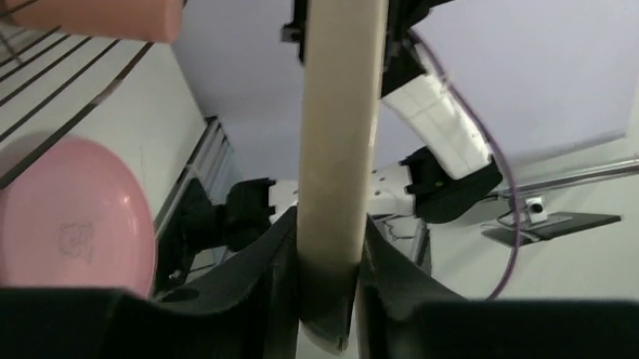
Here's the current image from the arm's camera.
the pink plate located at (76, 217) distance along gripper axis	144 millimetres
the pink plate lateral side vs the fingertips	left
